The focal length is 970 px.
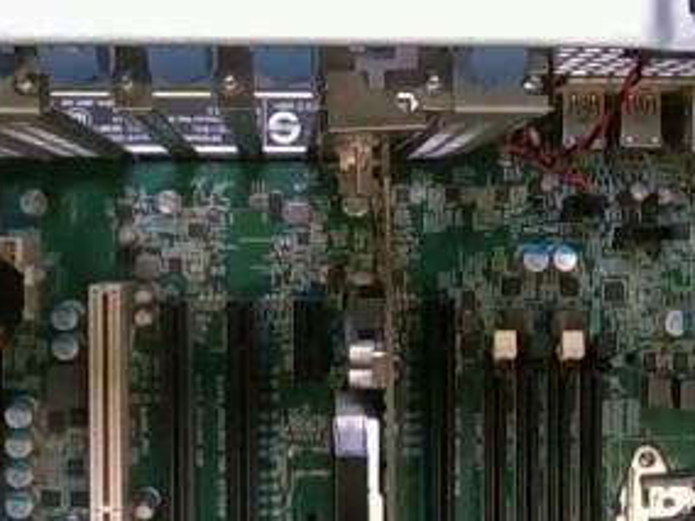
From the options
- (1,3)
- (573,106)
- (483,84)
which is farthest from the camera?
(573,106)

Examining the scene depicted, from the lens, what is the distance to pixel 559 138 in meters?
0.294

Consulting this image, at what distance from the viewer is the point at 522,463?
30.5 centimetres

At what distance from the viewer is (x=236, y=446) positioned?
301 mm

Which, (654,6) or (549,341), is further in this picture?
(549,341)

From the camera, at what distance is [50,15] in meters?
0.148

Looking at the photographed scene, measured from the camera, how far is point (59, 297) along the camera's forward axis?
11.75 inches

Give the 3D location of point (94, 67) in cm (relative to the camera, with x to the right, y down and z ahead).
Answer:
(-4.8, -3.7, 18.0)

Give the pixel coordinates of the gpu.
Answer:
[353, 492]

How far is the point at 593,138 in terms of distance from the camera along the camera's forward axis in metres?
0.292

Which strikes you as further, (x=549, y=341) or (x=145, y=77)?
(x=549, y=341)

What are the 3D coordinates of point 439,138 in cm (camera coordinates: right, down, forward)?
(2.3, -3.0, 23.9)

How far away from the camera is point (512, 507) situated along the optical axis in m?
0.308

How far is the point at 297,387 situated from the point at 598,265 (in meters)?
0.103

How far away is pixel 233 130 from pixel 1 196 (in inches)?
3.87

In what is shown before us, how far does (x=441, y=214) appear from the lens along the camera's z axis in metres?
0.307

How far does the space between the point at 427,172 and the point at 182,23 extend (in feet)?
0.543

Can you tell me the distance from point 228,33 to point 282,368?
168 mm
